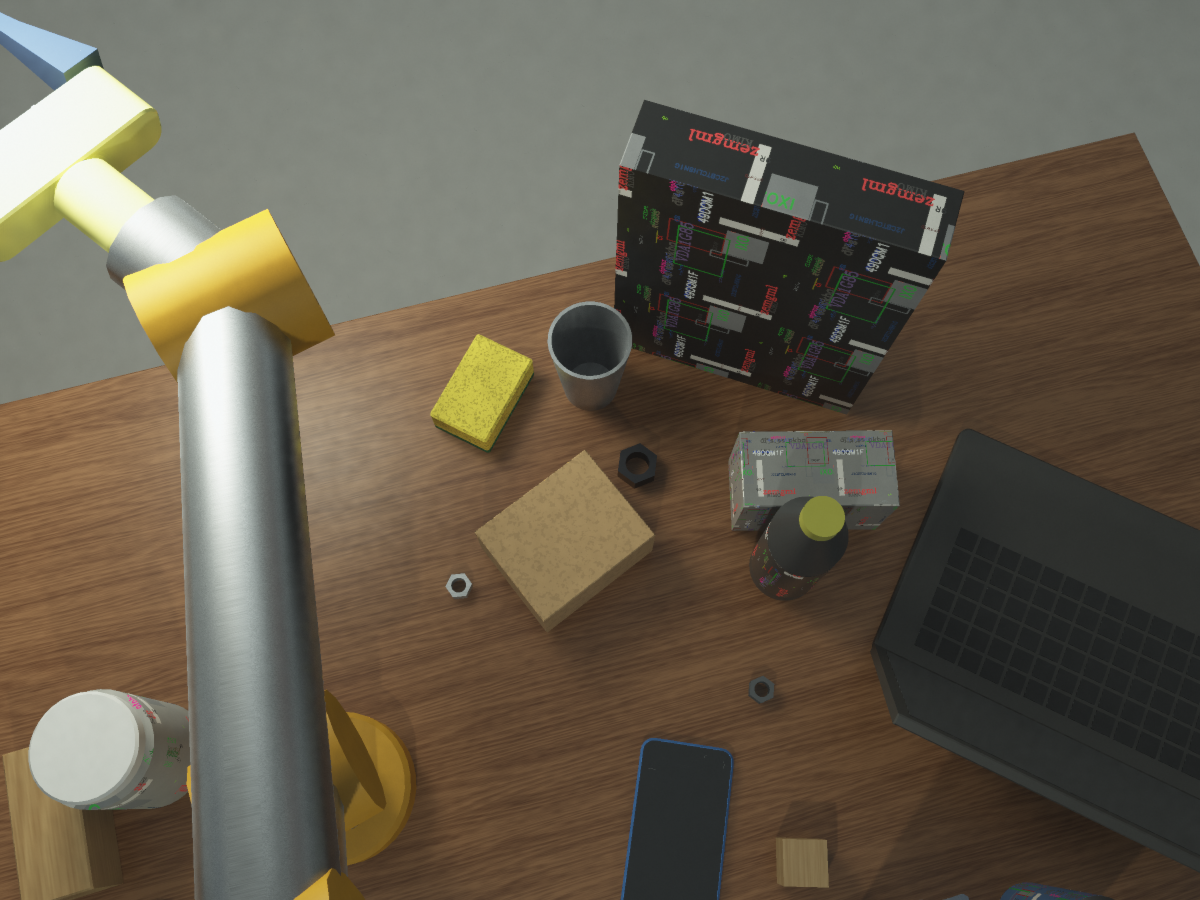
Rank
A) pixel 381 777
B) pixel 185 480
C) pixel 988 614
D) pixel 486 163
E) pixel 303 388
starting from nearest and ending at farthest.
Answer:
pixel 185 480, pixel 381 777, pixel 988 614, pixel 303 388, pixel 486 163

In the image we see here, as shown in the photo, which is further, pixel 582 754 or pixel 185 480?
pixel 582 754

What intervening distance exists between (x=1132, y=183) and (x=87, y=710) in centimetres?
101.8

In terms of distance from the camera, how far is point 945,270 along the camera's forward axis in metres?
1.015

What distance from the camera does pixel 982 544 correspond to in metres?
0.921

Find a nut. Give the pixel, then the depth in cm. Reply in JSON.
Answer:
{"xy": [755, 695], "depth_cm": 88.4}

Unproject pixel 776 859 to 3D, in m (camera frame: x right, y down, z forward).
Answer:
(0.139, 0.323, 0.854)

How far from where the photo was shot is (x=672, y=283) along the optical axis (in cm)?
84.5

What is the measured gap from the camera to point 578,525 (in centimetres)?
87.7

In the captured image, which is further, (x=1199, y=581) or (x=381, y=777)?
(x=1199, y=581)

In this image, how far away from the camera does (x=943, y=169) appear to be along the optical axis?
6.477 feet

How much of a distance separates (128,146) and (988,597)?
2.423 ft

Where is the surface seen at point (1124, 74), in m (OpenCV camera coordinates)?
(0.988, -0.707, 2.039)

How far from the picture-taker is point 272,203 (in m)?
1.948

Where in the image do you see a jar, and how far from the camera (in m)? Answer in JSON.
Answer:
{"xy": [111, 751], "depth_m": 0.749}

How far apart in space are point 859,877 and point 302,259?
1.454 m

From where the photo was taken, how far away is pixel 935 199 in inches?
27.81

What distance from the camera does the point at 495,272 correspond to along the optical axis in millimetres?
1907

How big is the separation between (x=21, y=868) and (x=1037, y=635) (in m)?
0.811
